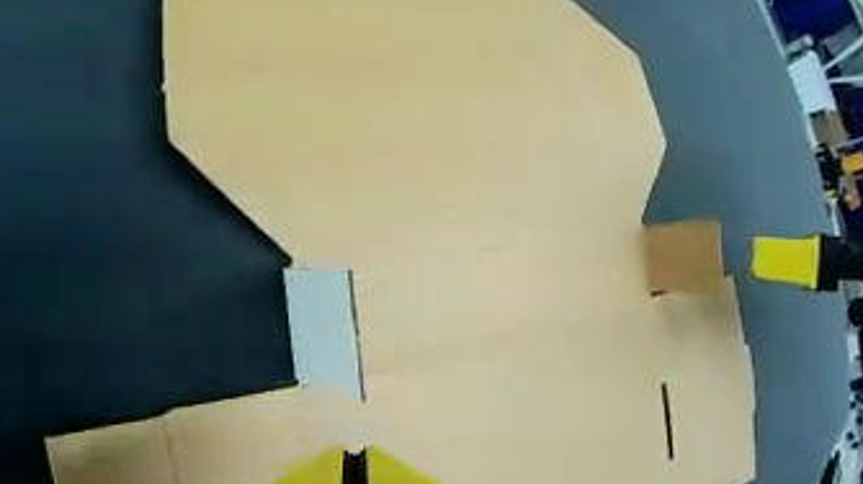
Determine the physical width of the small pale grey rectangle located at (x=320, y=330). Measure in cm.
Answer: 2.1 cm
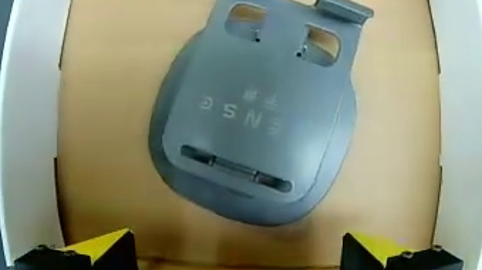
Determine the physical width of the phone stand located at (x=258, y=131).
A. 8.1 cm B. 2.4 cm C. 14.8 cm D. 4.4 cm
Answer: A
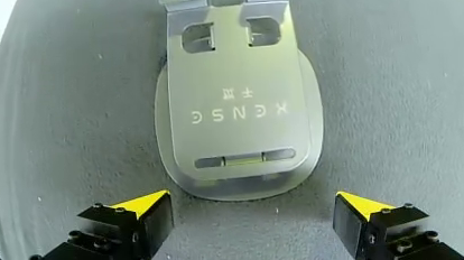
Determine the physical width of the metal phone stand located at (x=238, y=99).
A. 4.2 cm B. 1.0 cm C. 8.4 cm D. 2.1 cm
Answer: C
